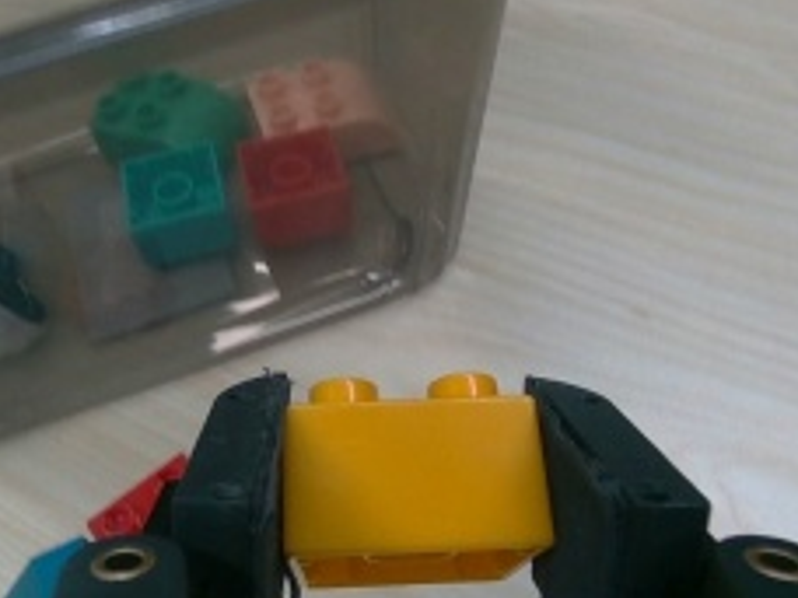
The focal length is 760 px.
Ranking the red brick seen at column 295, row 183 and the green brick seen at column 159, row 117 by depth, the farther comes out as the red brick.
The teal brick seen at column 176, row 208 is at a depth of 172 millimetres.
The estimated width of the red brick seen at column 295, row 183 is 25 millimetres.
When the orange brick seen at column 414, row 477 and the pink brick seen at column 330, row 103 are compared by camera distance, the farther is the pink brick.
